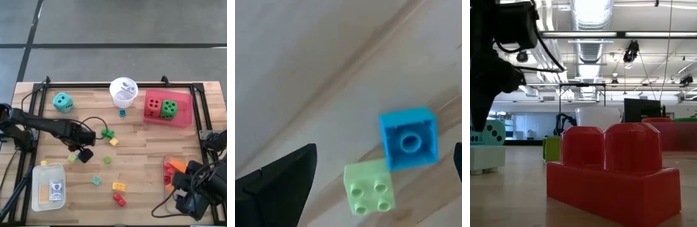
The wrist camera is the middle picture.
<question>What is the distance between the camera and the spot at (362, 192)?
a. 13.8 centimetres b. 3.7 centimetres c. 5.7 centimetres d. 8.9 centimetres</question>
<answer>a. 13.8 centimetres</answer>
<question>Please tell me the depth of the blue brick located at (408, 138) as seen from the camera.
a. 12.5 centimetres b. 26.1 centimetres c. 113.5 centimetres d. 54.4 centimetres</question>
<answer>a. 12.5 centimetres</answer>
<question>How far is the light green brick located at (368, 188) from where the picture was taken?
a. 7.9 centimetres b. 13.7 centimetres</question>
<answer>b. 13.7 centimetres</answer>
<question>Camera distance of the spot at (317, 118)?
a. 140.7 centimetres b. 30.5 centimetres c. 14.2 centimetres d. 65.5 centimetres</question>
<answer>c. 14.2 centimetres</answer>
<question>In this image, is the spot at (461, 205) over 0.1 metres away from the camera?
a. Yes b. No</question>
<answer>a. Yes</answer>
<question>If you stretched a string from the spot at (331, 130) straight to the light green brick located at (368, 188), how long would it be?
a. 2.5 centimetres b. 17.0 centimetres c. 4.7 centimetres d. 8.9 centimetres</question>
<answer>c. 4.7 centimetres</answer>
